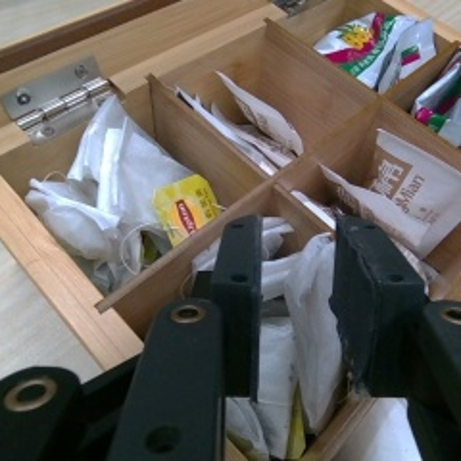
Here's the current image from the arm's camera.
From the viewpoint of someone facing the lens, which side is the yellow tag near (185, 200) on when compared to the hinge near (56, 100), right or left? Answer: left
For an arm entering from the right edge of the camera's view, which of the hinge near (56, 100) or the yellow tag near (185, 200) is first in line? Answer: the yellow tag
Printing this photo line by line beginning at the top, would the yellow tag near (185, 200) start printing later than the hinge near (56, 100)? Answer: yes
